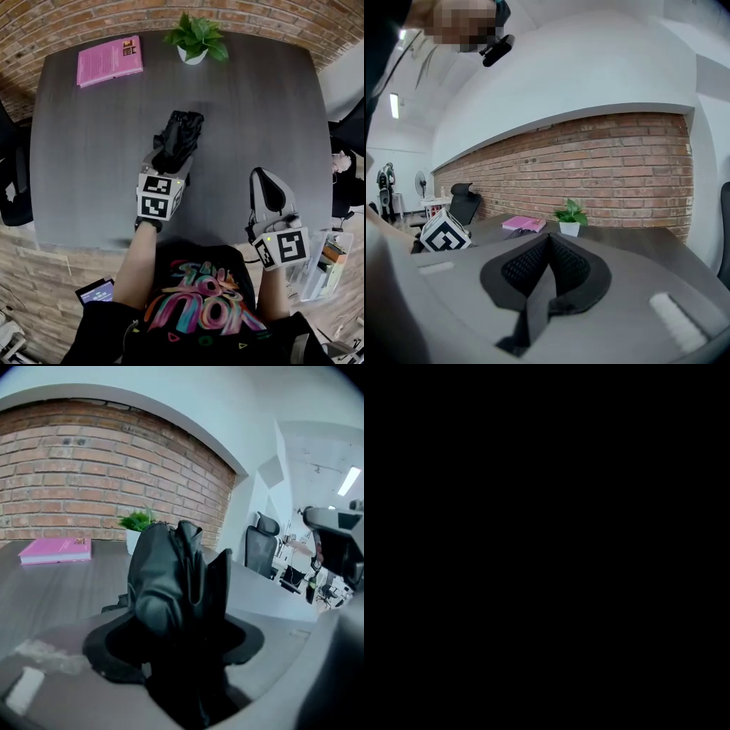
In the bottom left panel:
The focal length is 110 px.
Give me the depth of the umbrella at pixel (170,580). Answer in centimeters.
Maybe 8.8 cm.
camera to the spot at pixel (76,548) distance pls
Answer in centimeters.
Around 24.4 cm.
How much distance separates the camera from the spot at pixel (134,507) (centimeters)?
It's roughly 46.3 cm from the lens.
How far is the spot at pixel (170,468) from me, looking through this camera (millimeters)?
I'd say 493 mm.
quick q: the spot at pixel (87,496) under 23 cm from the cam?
no
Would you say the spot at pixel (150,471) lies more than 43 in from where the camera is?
no
